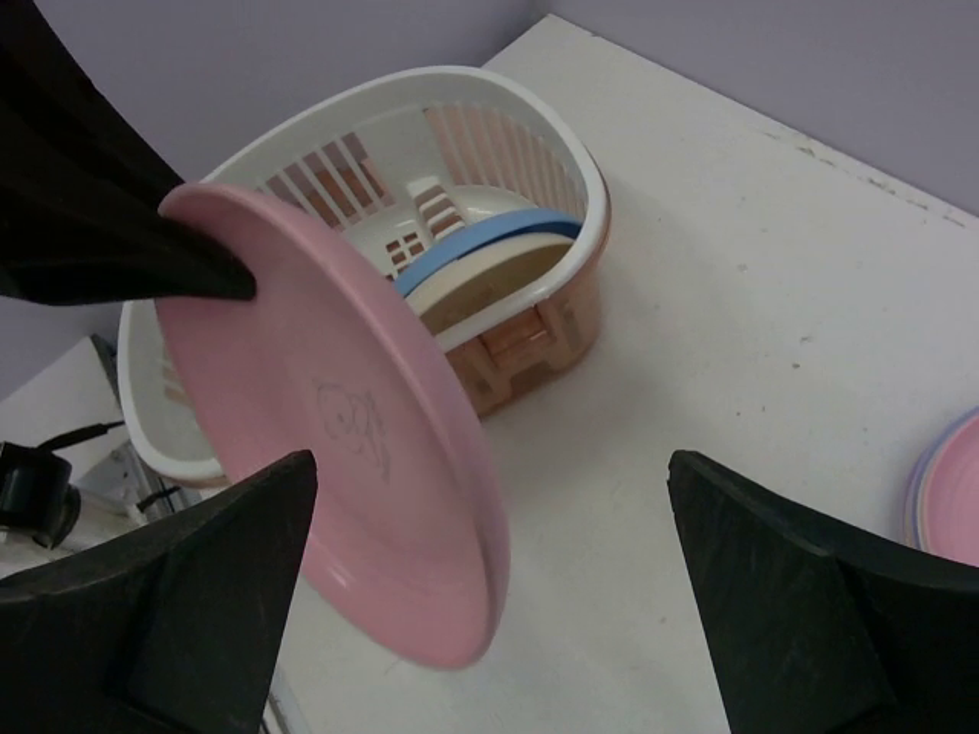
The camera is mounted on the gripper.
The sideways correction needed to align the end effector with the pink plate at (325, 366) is 6.8 centimetres left.
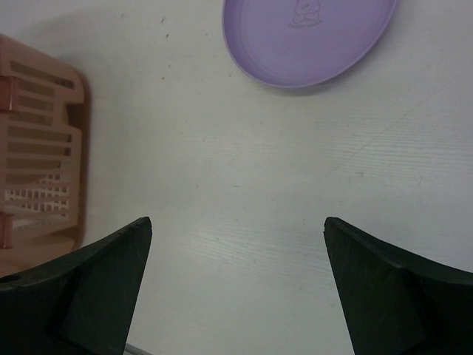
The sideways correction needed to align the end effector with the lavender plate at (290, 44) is 6.3 centimetres right.
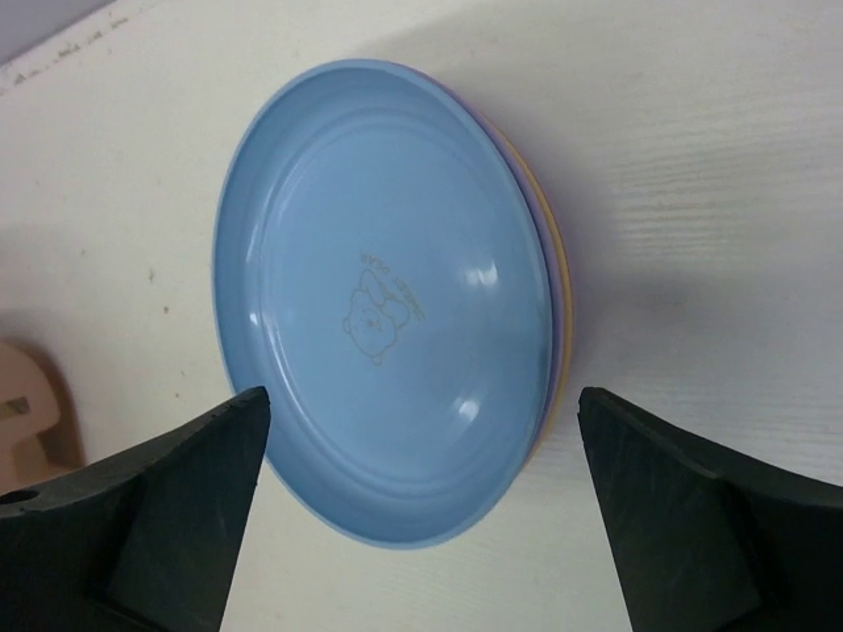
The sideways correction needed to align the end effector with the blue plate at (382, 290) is 1.8 centimetres left.
